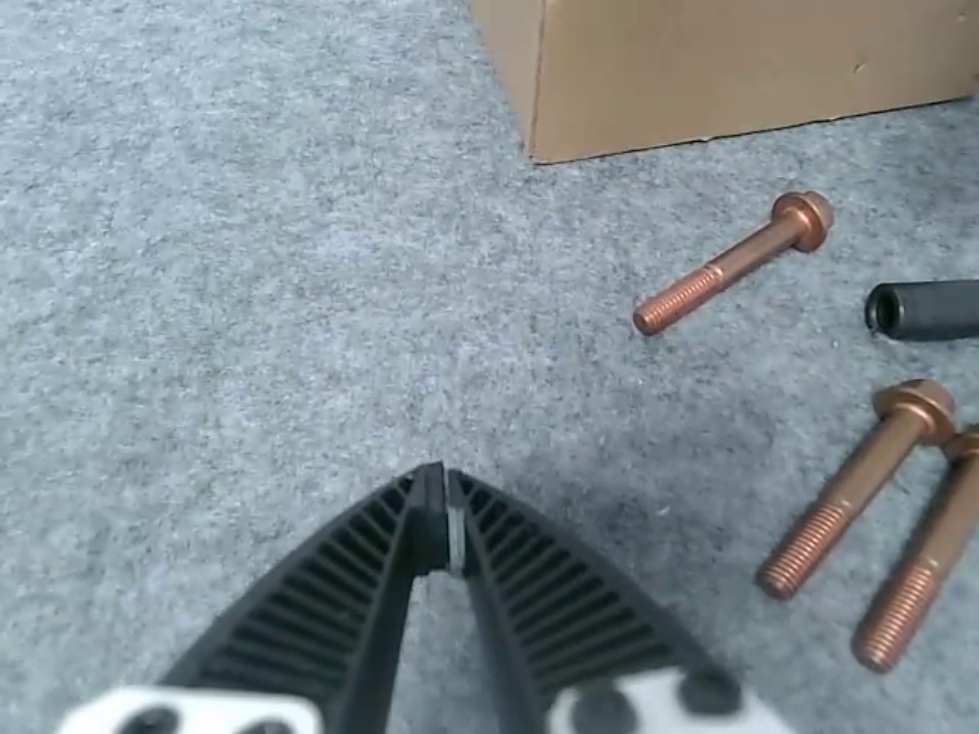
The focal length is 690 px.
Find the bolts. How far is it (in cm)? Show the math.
Location: (735, 265)
Edge pixels: (650, 334), (826, 201)
Size in the image = sqrt((826 - 650)^2 + (334 - 201)^2) = 221 px
True size: about 7.3 cm
Distance from the camera = focal length * true size / size in the image = 690 * 7.3 / 221 = 22.8 cm
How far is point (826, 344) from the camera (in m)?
0.21
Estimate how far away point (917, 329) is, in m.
0.20
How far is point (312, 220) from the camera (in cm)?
23.4
